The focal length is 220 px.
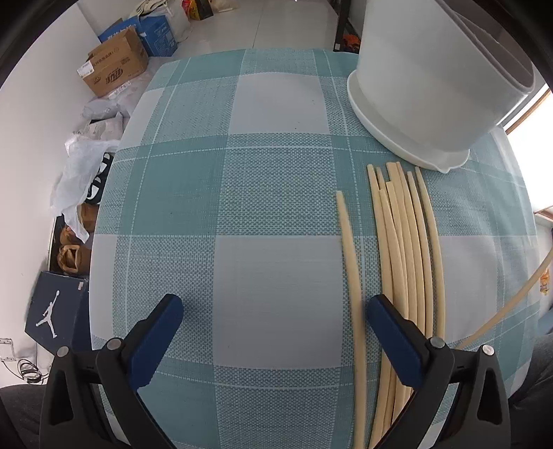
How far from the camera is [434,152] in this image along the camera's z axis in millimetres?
107

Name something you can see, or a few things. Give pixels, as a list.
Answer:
- utensil holder (426, 78)

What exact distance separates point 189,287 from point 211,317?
0.82 inches

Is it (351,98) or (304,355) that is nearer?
(304,355)

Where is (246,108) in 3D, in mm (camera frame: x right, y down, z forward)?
(-22, -87, 145)

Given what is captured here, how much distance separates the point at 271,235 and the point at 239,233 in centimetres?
1.7

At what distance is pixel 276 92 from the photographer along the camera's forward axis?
0.149m

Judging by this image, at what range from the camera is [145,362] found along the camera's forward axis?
0.058 meters

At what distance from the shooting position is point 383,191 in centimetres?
12.0

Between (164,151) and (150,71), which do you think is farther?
(150,71)

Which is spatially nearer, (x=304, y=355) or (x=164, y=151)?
(x=304, y=355)

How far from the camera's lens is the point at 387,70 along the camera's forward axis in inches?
3.33

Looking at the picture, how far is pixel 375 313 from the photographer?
93 mm

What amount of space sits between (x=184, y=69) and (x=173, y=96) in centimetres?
4.7

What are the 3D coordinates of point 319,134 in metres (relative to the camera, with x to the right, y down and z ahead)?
(0.029, -0.062, 0.137)

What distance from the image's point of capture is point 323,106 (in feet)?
0.471

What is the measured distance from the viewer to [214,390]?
0.093 m
